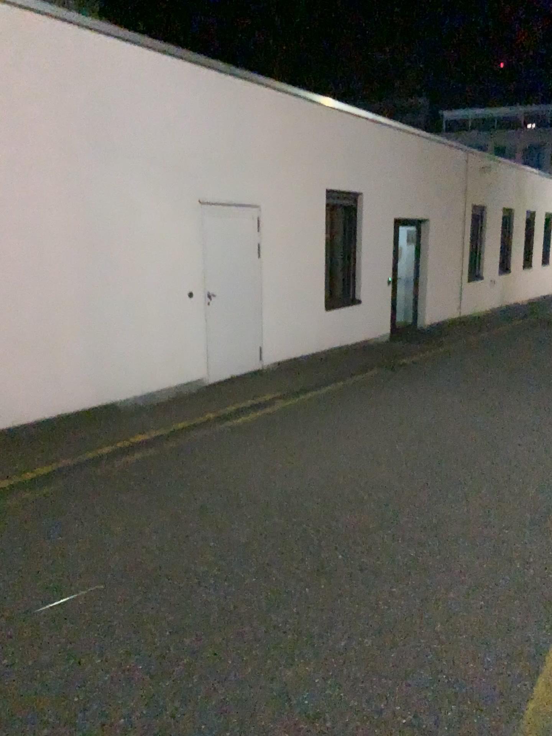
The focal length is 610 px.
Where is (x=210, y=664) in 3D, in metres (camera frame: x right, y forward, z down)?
(-0.25, 2.33, 1.15)

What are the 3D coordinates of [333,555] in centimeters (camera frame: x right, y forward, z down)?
(30, 317, 101)

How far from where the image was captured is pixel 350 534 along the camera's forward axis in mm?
3404

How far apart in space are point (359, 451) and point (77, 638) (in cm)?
276

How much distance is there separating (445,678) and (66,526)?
7.44 ft

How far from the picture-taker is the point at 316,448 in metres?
4.88

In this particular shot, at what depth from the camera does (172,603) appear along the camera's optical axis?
108 inches

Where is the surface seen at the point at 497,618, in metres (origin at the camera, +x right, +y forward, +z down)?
(0.94, 2.61, 1.10)

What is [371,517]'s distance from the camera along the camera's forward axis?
3.63 metres

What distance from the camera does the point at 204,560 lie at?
313 cm

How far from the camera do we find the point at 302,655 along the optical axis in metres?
2.38

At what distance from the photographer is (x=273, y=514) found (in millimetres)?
3674

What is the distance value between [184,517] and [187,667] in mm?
1373

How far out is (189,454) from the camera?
4789mm

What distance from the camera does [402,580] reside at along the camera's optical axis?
291 centimetres

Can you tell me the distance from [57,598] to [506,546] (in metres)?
2.27
